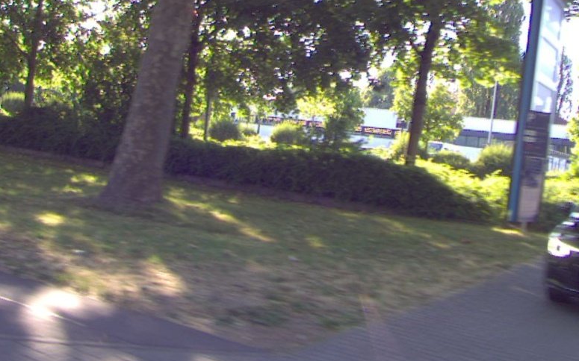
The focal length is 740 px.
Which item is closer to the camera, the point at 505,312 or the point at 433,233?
the point at 505,312

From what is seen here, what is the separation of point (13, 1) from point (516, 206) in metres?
22.1

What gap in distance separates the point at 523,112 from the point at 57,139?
13.0 meters

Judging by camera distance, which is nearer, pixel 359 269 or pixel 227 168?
pixel 359 269

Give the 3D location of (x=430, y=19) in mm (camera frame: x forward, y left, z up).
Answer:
(16181, -3075, 3405)

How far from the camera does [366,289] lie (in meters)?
7.63

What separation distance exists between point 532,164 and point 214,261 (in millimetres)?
8497

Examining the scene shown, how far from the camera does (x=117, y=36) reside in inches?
968

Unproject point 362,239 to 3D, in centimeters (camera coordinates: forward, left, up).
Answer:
(1119, -108, -85)

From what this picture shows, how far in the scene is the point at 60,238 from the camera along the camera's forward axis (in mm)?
7772

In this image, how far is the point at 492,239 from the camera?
13.3m

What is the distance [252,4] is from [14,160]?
790 centimetres

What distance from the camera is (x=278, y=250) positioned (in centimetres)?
933

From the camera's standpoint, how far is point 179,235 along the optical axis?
937 cm

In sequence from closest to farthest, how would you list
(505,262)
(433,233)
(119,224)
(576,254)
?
(576,254) < (119,224) < (505,262) < (433,233)

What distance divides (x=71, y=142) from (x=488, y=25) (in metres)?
12.3

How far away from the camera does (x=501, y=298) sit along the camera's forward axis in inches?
321

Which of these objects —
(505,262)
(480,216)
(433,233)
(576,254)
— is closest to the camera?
(576,254)

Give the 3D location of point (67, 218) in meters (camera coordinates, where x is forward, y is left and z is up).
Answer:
(9.60, 2.93, -0.49)

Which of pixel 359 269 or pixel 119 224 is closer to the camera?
pixel 359 269

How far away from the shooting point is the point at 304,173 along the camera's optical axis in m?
17.6

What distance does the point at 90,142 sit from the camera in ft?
68.3

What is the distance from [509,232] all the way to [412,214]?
236 centimetres
